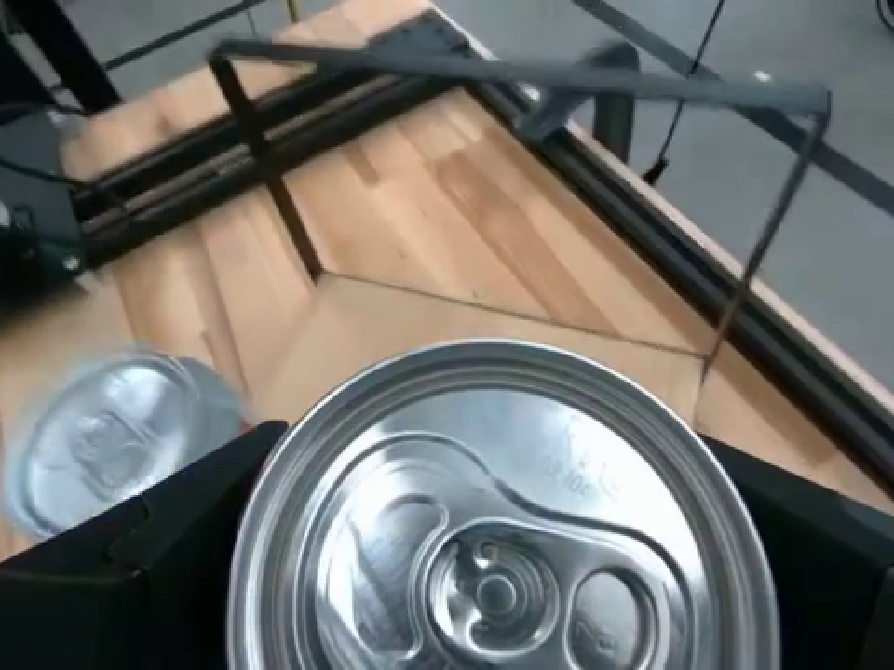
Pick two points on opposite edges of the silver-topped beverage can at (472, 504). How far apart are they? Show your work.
Actual span ≈ 5.7 cm
Edges: (248, 504), (744, 504)
Span in the image = 744 - 248 = 496 px
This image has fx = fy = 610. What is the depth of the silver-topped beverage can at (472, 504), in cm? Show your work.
Distance = focal length × actual span / span in the image = 610 × 5.7 / 496 = 7.0 cm
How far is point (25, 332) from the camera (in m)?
0.406
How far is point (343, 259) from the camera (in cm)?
39.2
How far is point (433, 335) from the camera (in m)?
0.298
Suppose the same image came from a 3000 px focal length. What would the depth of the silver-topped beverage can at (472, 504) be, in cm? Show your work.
Distance = focal length × actual span / span in the image = 3000 × 5.7 / 496 = 34.5 cm
